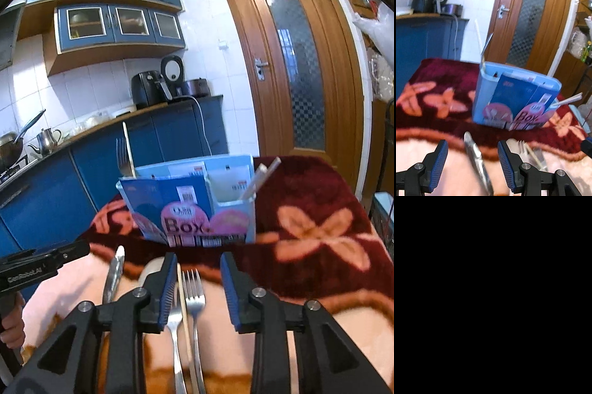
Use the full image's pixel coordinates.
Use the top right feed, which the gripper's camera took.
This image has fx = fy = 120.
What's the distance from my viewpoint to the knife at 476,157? 6.8 in.
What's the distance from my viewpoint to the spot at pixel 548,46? 51.3 in.
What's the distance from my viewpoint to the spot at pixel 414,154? 5.7 in.
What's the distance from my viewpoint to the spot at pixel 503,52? 56.4 in.
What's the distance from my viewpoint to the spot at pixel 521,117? 8.9 in.
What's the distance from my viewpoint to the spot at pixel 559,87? 10.4 in.
